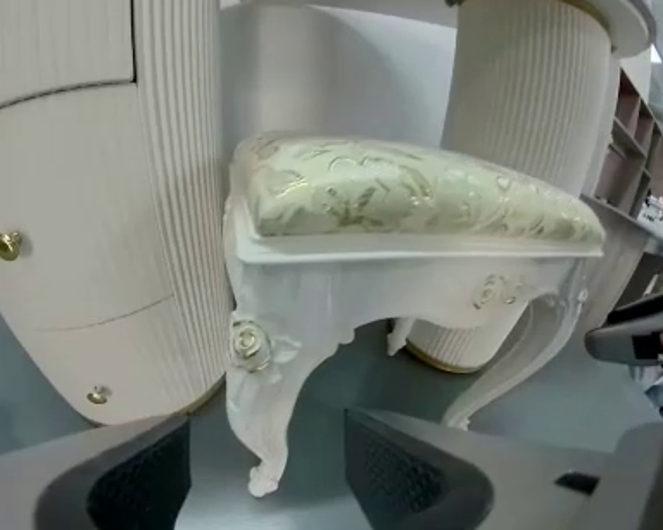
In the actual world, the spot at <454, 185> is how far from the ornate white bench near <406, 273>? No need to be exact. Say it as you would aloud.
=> Fifty-two millimetres.
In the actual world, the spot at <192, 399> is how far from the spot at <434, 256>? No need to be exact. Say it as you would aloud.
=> Four hundred twelve millimetres.
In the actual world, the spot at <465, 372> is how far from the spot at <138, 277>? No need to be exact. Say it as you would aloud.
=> Six hundred thirty-two millimetres.
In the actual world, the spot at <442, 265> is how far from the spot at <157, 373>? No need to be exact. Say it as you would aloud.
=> Three hundred forty-five millimetres.
